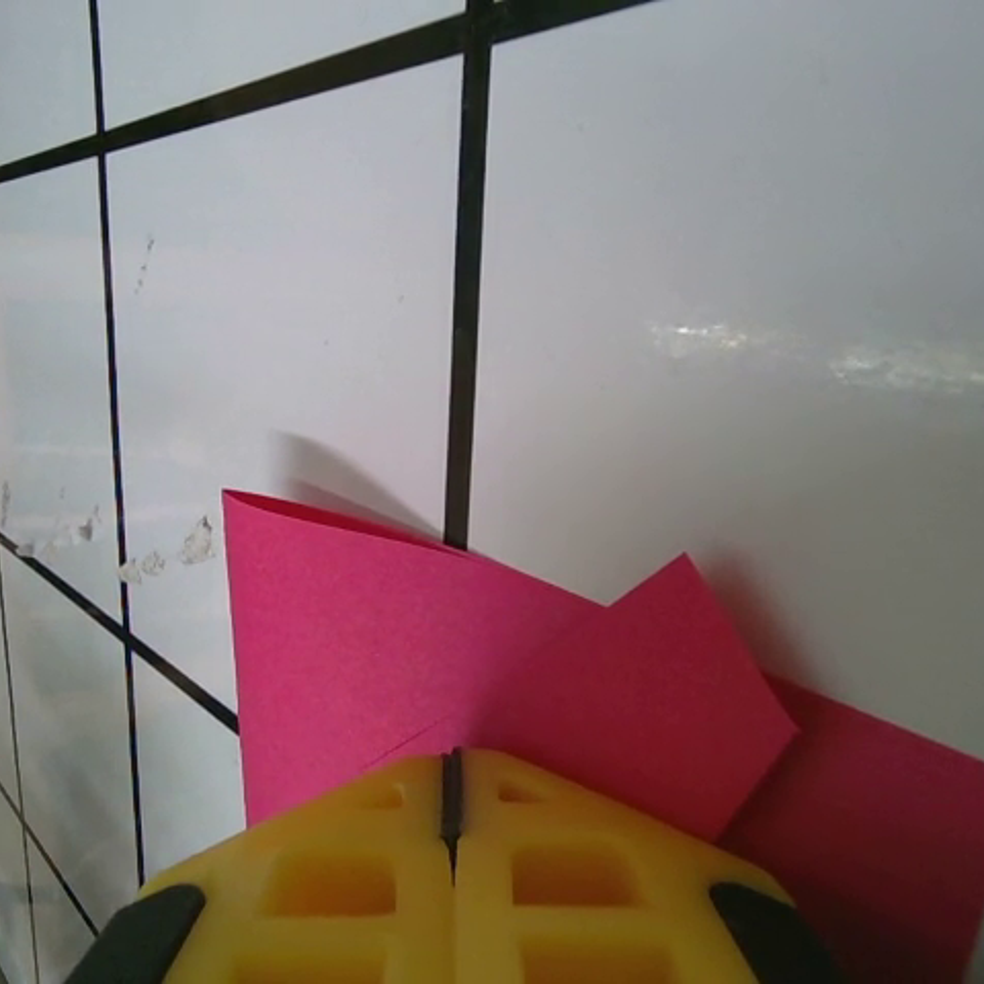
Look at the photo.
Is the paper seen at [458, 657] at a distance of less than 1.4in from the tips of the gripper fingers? yes
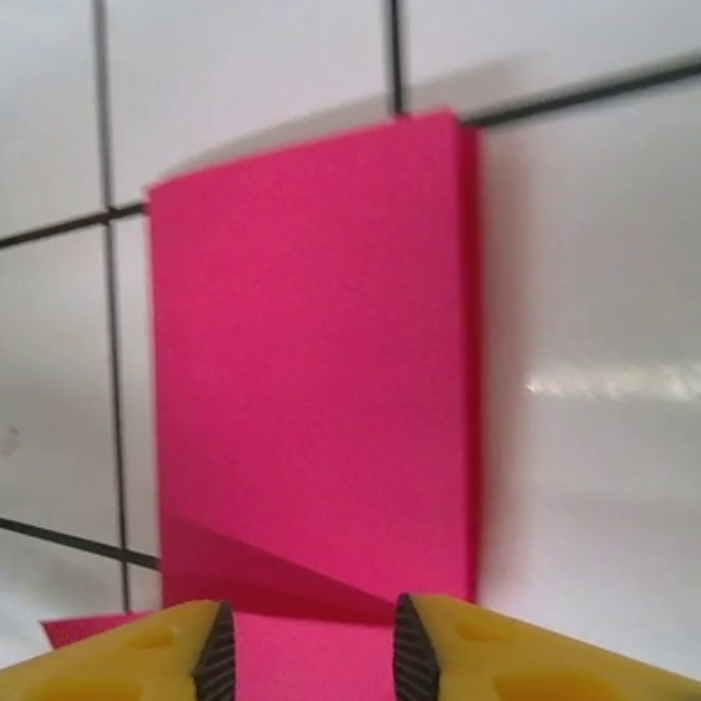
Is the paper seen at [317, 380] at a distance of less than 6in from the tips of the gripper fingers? yes
